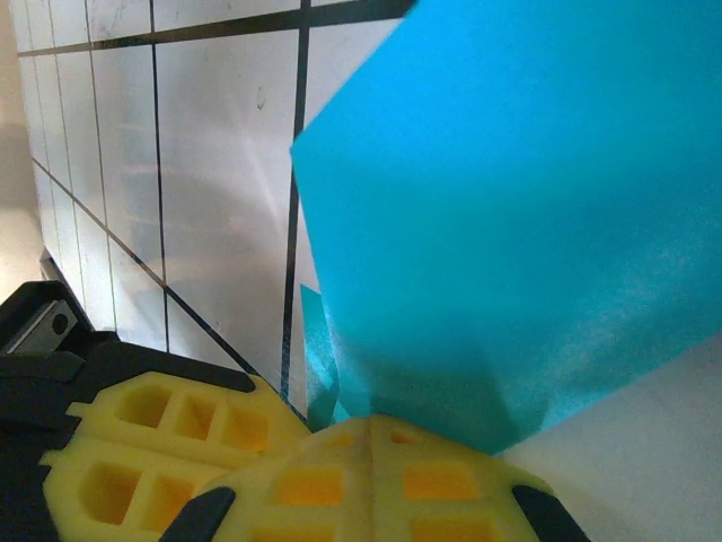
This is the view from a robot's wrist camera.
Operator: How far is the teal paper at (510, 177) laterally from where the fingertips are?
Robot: 18 mm to the right.
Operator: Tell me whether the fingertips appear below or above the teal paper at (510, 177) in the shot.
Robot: Below.
